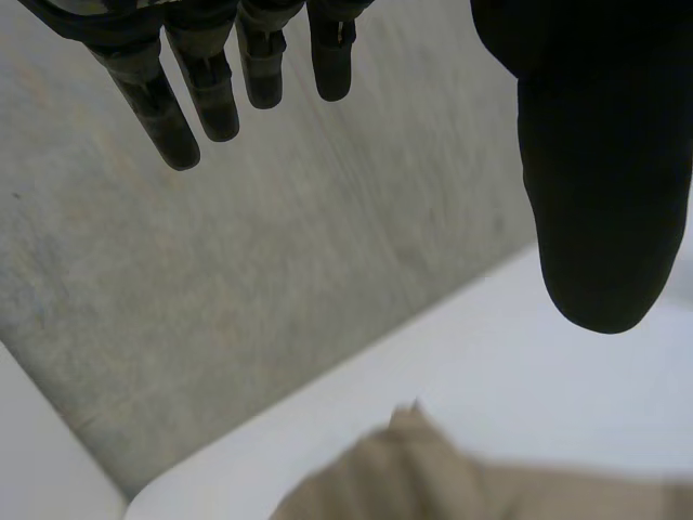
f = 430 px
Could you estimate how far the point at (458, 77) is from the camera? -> The camera is 72.4 centimetres from the point at (458, 77).
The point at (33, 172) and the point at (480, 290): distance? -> Around 68.5 centimetres, point to point.
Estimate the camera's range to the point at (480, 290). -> The point at (480, 290) sits about 70.4 centimetres away.
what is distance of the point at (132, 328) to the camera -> About 64.3 centimetres from the camera.
